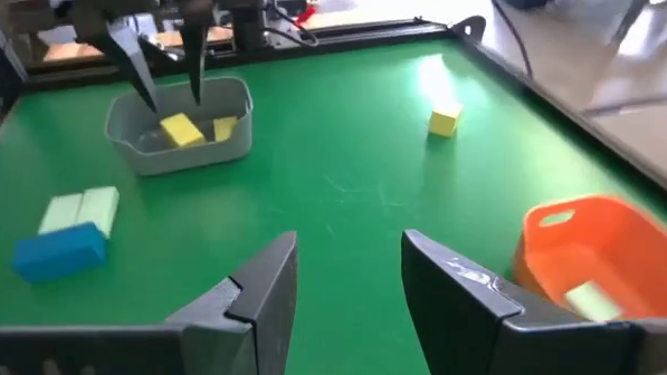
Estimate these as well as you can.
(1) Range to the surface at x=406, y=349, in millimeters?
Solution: 275 mm, roughly.
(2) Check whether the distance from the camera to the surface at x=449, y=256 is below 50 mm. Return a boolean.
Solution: False
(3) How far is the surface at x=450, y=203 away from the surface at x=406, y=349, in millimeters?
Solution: It's about 164 mm.
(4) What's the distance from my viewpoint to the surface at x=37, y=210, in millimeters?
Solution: The depth is 366 mm.
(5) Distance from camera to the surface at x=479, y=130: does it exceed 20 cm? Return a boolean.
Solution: True
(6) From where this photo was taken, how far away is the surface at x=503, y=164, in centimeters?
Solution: Roughly 42.7 cm.
